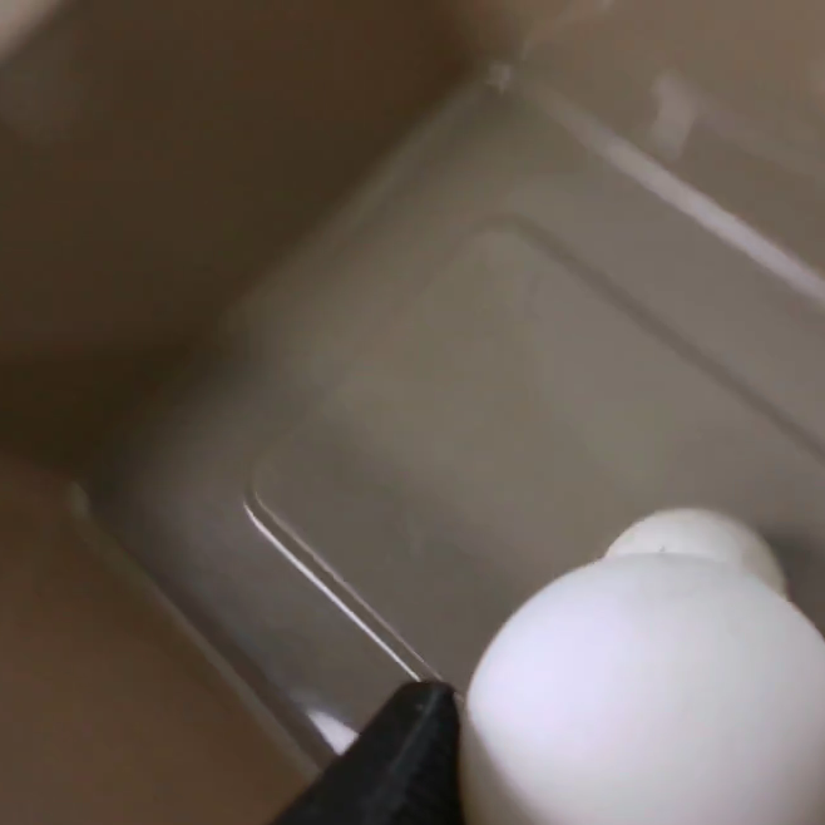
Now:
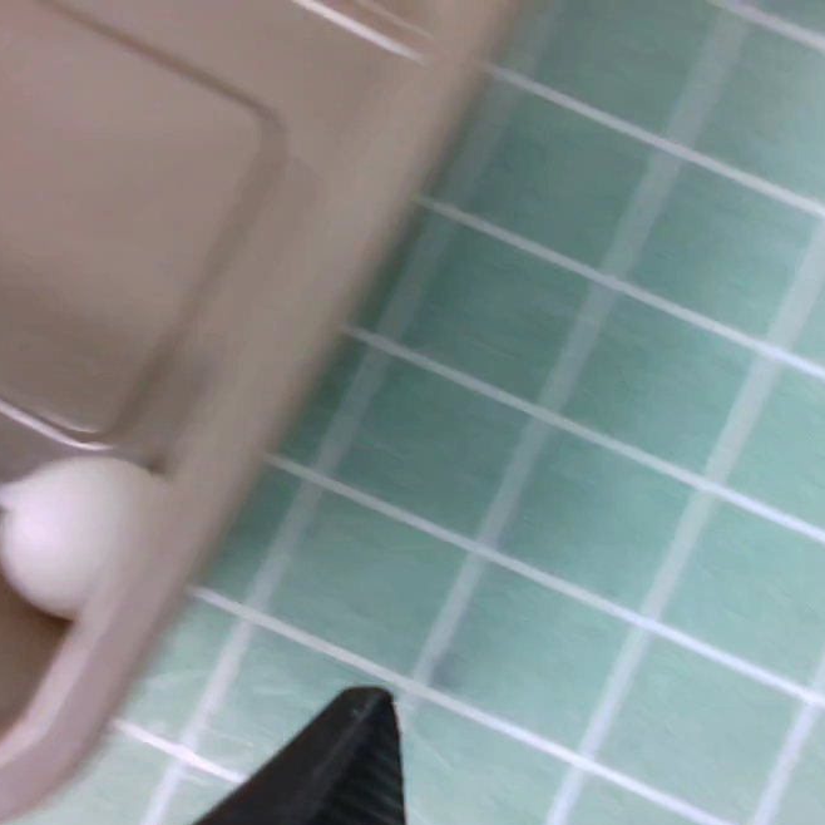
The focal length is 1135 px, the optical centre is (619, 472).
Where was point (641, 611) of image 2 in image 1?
out of view
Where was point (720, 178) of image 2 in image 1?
out of view
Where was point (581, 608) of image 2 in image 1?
out of view
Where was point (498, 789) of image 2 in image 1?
out of view
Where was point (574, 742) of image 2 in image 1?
out of view
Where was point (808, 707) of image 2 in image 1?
out of view
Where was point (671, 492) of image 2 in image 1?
out of view
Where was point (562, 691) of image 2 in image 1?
out of view
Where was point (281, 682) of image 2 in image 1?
out of view
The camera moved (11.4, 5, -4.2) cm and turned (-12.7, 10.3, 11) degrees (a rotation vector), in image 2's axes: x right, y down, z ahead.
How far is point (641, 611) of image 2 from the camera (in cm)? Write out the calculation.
Same point in image 1: out of view, so can't triangulate
Depth by eye ≈ 29.6 cm
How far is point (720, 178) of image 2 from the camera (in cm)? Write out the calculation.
Same point in image 1: out of view, so can't triangulate
Depth by eye ≈ 30.5 cm
